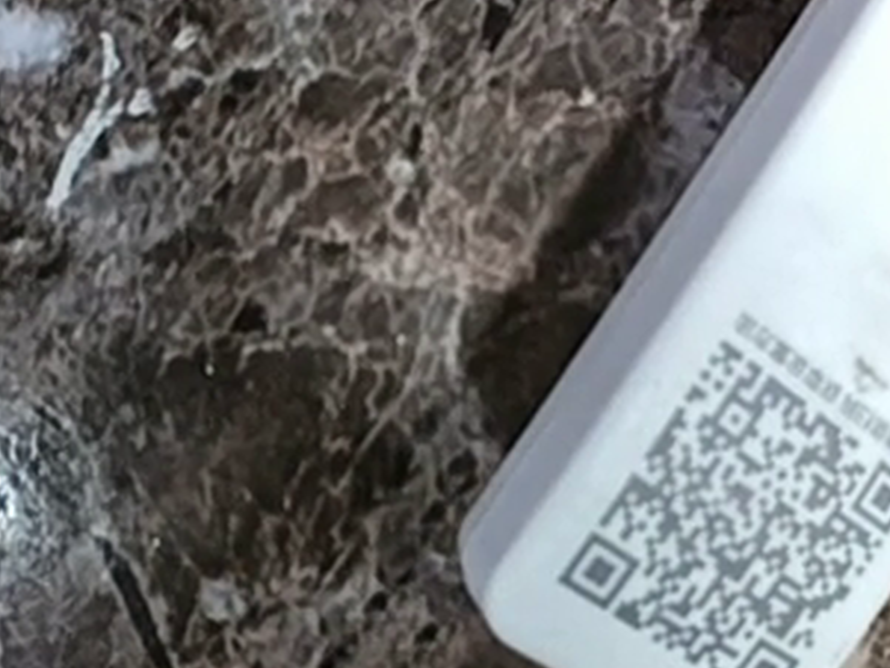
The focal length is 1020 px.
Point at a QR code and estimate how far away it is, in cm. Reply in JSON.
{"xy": [752, 521], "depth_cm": 8.7}
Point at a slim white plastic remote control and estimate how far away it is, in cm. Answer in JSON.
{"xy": [770, 418], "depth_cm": 8.6}
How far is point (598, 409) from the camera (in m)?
0.086
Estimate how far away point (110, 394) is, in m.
0.097
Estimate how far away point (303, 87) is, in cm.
9.8
